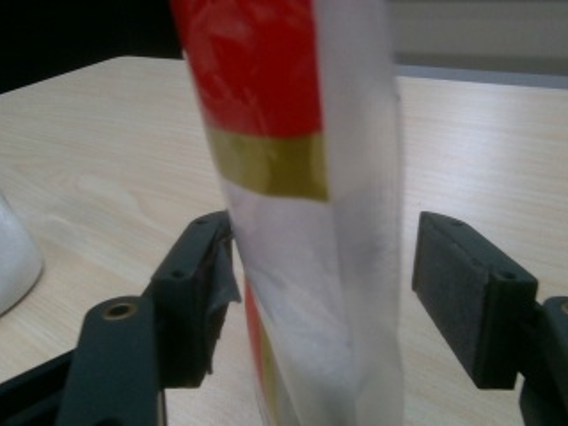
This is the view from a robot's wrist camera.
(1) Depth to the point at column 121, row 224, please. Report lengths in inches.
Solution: 10.9 in
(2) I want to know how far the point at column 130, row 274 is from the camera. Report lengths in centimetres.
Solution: 23.2 cm
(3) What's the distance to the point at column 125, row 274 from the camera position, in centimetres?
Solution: 23.2 cm
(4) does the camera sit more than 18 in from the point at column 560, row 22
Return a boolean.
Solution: True
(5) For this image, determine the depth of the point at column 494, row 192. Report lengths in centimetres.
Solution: 25.4 cm
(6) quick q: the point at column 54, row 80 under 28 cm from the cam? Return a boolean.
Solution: False
